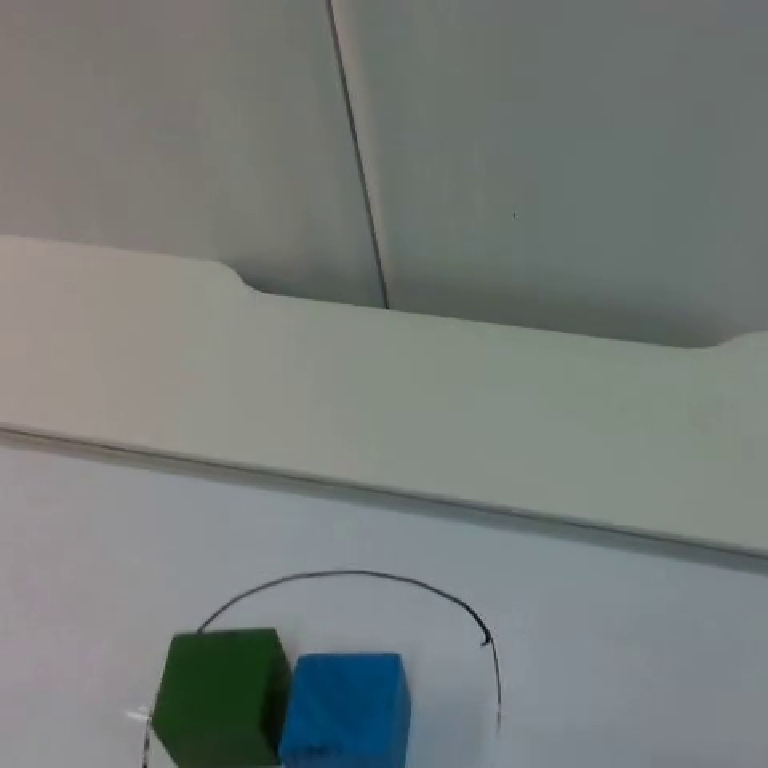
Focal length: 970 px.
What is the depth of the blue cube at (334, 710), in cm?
46.1
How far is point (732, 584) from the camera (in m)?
0.538
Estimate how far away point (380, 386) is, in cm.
66.6
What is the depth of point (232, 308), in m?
0.733
